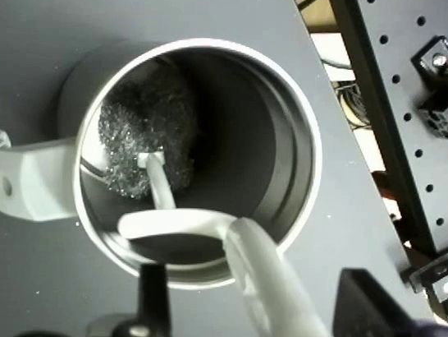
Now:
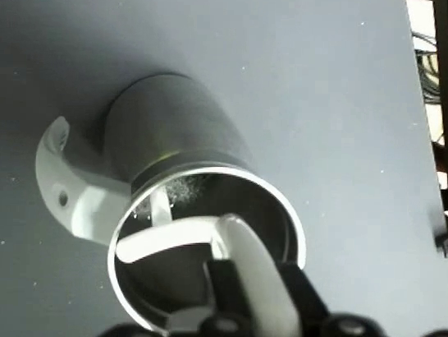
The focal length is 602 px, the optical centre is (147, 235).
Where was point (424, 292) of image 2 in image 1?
hidden
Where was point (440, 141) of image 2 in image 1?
[381, 169]
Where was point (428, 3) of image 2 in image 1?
[339, 39]
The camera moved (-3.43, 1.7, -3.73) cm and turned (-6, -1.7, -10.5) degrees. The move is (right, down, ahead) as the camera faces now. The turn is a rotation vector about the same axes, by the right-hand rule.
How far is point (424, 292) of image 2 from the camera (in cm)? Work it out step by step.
Same point in image 1: hidden, so can't triangulate
Estimated depth ≈ 54.2 cm
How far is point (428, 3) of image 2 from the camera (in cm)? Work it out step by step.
Same point in image 1: (339, 39)
Lens distortion: small
Without the rotation = (339, 39) rotated by (6, 1.7, 10.5) degrees = (407, 7)
Parallax in x = 407 − 428 = -21 px
Pixels from centre = 407 − 147 = 260 px
Depth = (focal length × move right − pixels from centre × move ahead) / parallax = (602 × (-3.43) − 260 × (-3.73)) / (-21) = (-2064.86 − (-969.8)) / (-21) = -1095.06 / (-21) = 52.1 cm
